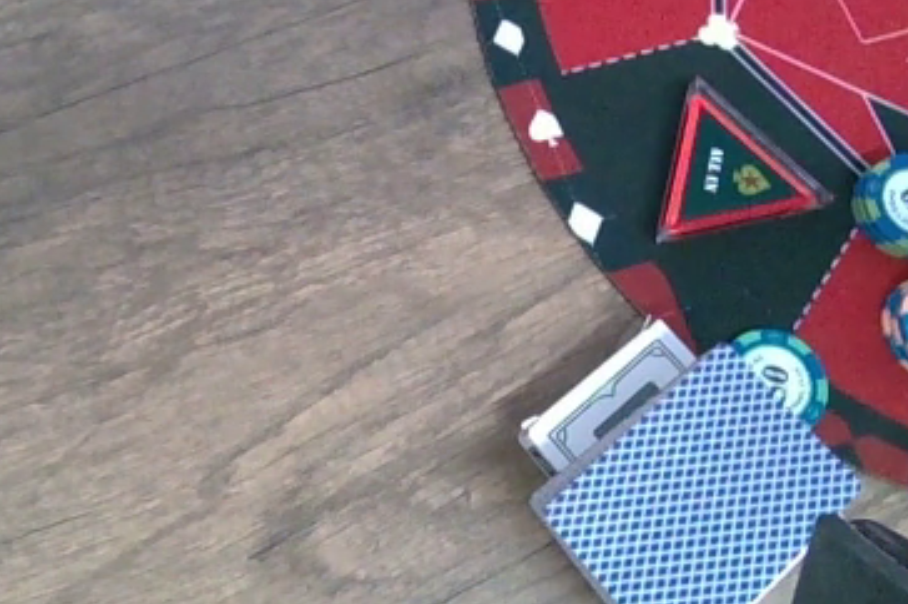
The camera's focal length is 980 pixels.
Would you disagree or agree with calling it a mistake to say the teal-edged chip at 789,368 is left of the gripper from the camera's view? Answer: agree
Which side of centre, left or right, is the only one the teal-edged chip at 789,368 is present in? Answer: right
